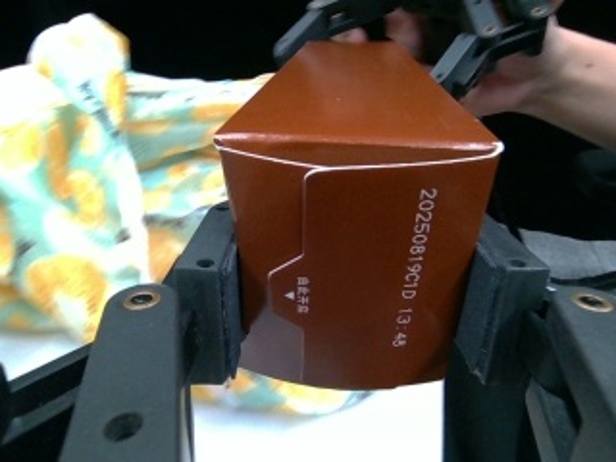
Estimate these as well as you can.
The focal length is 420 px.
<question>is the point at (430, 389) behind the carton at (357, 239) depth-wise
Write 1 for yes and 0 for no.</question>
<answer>1</answer>
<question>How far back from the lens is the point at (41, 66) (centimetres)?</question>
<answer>21.4 centimetres</answer>
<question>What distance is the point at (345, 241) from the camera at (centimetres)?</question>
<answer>7.9 centimetres</answer>
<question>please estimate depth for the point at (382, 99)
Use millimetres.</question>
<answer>93 millimetres</answer>
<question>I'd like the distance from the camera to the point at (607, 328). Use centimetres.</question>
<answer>6.4 centimetres</answer>
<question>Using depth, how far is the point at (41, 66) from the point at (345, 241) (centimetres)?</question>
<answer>21.5 centimetres</answer>
